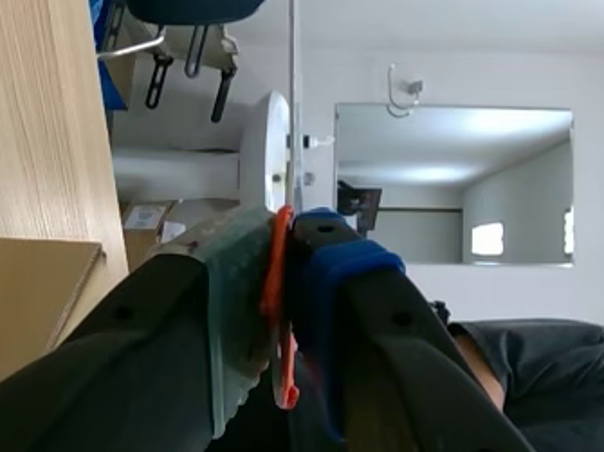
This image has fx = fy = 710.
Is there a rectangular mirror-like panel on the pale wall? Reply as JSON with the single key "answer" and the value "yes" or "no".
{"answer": "yes"}
Which is closer to where the photo was taken from, the point at (260,245) or the spot at (572,398)?
the point at (260,245)
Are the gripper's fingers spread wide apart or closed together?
The gripper's fingers are closed together, with something thin between them.
what depth is the point at (431,58) at
No need to be exact.
approximately 8 feet
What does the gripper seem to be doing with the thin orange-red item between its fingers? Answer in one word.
Gripping
